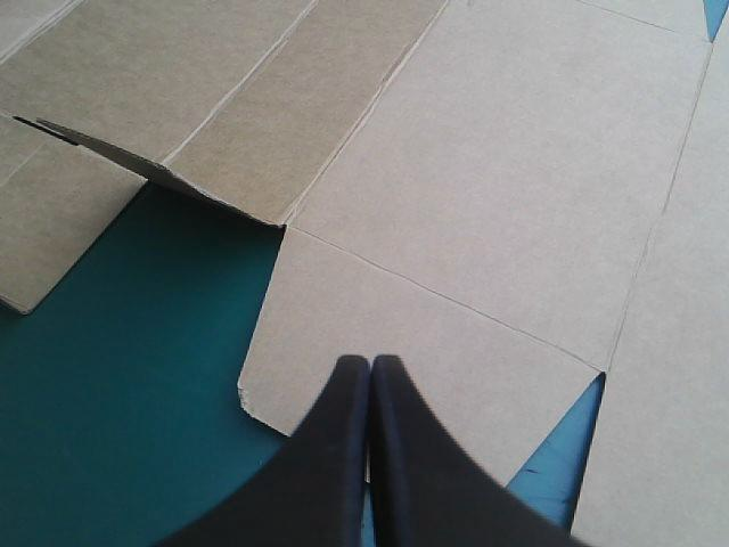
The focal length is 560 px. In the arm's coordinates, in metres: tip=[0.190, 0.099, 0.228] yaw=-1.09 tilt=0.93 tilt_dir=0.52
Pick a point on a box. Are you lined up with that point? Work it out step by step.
Box: at (490, 171)
Where the gripper would land, going straight down: (380, 504)
Offset right in the picture ≈ 0.066 m
Offset up in the picture ≈ 0.184 m
Picture right, in the arm's axes = (cos(yaw), sin(yaw)) = (cos(-1.09), sin(-1.09)) = (0.462, -0.887)
Picture up, in the arm's axes = (-sin(yaw), cos(yaw)) = (0.887, 0.462)
Move = offset right × picture right + offset up × picture up = 0.066 × (0.462, -0.887) + 0.184 × (0.887, 0.462) = (0.194, 0.026) m
New position = tip + move = (0.190, 0.099) + (0.194, 0.026) = (0.384, 0.125) m
Distance to move = √(0.194² + 0.026²) = 0.196 m
Lined up (within 0.02 m)? 0.196 ≥ 0.02, so no
